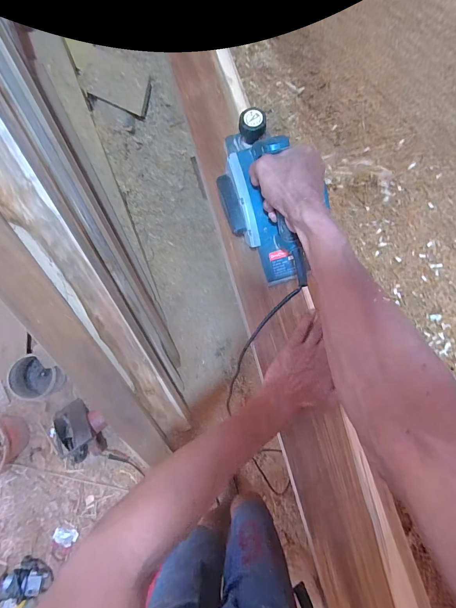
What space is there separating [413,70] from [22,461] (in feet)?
5.993

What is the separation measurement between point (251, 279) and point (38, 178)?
519mm

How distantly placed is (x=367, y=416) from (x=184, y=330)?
1.141 m

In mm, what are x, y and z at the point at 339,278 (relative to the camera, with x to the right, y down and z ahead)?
(111, -25, 298)

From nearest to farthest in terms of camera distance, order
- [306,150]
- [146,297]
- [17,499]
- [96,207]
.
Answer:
[306,150], [96,207], [146,297], [17,499]

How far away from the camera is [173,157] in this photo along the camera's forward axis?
100.4cm

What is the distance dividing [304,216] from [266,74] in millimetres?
544

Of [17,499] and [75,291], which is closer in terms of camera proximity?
[75,291]

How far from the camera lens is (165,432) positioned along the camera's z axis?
1.212 metres

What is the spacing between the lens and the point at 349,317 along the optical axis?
283 millimetres

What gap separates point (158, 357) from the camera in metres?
1.108

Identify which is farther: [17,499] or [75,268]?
[17,499]

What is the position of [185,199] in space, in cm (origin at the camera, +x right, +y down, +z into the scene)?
(-15.8, -38.9, 111.6)

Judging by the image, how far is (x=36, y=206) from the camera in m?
0.673

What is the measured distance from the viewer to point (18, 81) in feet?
2.166

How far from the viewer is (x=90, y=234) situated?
0.832 m

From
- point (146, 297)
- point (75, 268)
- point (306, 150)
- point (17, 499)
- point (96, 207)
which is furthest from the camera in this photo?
point (17, 499)

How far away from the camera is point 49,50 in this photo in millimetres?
821

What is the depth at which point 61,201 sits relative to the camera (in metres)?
0.714

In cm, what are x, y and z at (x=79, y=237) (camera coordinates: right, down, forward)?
(-37.5, -16.7, 75.7)

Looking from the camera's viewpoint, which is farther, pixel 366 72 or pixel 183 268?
pixel 183 268

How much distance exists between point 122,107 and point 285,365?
95.0 cm

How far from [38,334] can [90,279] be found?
212 millimetres
